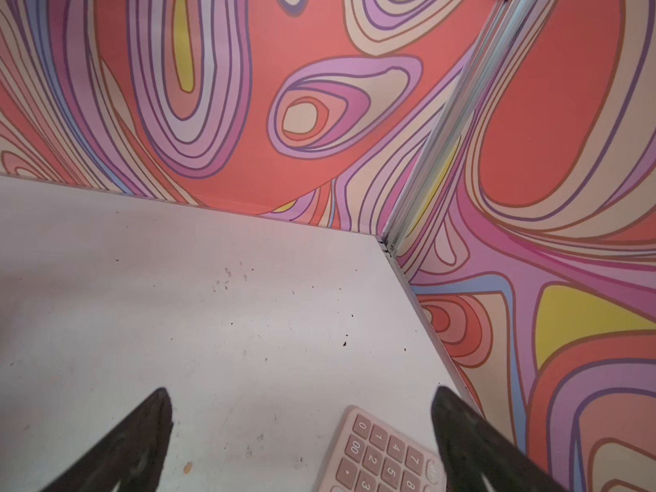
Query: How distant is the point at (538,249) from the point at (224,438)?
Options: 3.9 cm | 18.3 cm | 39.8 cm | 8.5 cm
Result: 39.8 cm
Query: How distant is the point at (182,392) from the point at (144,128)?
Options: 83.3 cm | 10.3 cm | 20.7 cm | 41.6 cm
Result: 41.6 cm
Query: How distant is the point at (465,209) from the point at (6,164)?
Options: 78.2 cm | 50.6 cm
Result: 78.2 cm
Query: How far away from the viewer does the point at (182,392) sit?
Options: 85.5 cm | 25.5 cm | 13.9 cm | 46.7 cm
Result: 25.5 cm
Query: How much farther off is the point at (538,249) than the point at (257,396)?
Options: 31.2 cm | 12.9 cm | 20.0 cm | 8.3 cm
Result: 8.3 cm
